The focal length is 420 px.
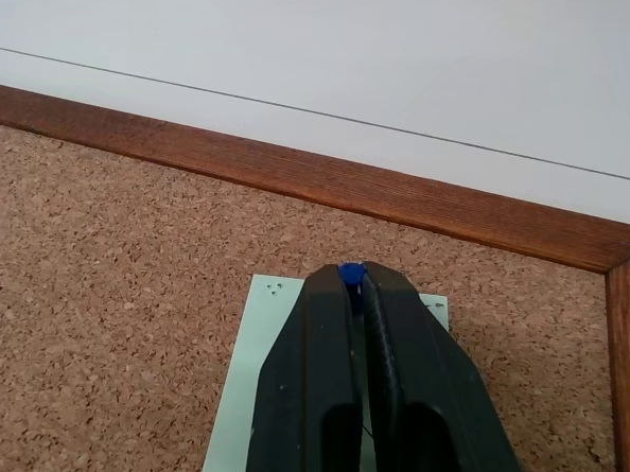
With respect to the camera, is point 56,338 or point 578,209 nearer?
point 56,338

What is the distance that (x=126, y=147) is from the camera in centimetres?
13.9

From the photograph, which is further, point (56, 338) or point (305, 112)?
point (305, 112)

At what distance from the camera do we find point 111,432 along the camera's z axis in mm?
89

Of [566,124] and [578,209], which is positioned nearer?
[578,209]

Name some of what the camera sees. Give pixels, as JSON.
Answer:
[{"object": "thin pale green paper slip", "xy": [245, 409]}]

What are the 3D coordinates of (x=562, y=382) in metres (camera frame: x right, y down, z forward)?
(0.056, 0.033, 0.094)

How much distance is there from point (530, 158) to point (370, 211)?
0.073 metres

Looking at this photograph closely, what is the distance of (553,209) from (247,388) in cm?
9.7

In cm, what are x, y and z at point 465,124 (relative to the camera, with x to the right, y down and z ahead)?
(5.8, -4.3, 16.4)

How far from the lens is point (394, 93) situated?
17.5cm

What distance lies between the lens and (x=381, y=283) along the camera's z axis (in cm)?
8.6

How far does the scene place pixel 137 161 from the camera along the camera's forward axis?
0.137 m

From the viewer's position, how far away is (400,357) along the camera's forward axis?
6.6cm

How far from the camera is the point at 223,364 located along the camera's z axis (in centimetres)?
9.7

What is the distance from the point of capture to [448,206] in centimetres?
12.2

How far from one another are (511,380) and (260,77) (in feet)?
0.492

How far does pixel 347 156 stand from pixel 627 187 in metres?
0.097
